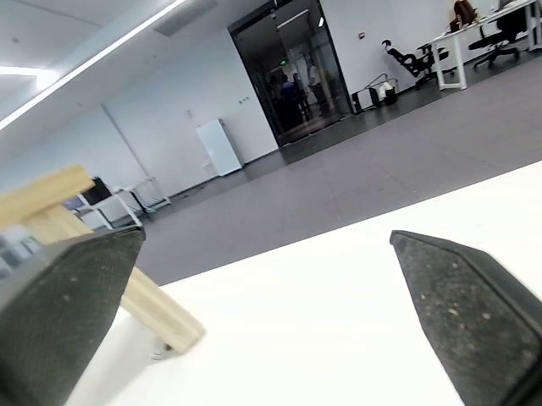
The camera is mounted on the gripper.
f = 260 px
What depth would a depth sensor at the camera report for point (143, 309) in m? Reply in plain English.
0.289 m or so.
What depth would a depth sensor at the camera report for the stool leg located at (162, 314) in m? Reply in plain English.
0.300 m or so.
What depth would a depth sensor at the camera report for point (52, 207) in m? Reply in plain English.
0.251 m or so.
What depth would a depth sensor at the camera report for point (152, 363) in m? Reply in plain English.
0.318 m or so.
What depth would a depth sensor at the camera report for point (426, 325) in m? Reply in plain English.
0.076 m or so.
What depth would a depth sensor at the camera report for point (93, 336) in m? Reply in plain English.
0.070 m or so.
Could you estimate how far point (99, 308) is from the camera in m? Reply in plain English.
Somewhere near 0.072 m.
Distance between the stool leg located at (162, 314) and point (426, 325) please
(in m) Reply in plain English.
Roughly 0.294 m.
